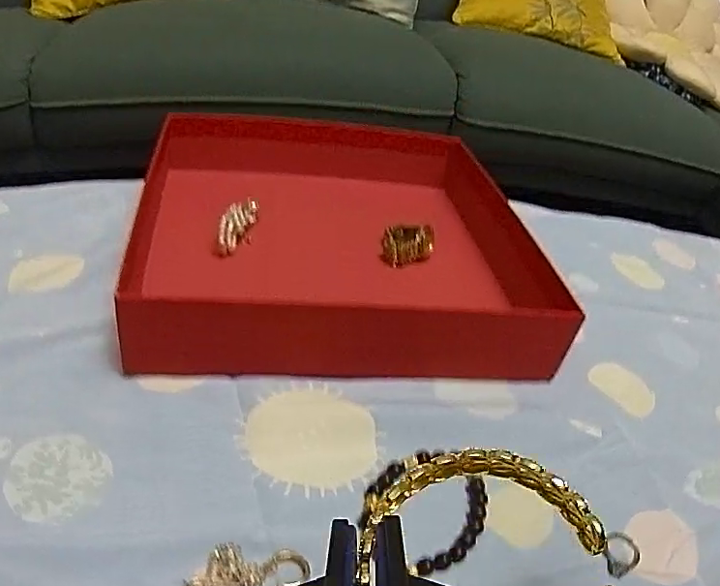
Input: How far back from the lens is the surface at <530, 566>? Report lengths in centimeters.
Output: I'd estimate 23.3 cm.
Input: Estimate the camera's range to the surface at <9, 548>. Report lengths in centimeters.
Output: It's about 19.5 cm away.
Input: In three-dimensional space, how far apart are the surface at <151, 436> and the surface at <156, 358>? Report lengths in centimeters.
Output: Around 4.0 cm.
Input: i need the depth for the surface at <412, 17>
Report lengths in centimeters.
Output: About 125.2 cm.
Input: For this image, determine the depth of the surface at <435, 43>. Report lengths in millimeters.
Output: The camera is 1113 mm from the surface at <435, 43>.
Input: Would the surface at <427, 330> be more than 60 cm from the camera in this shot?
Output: No.
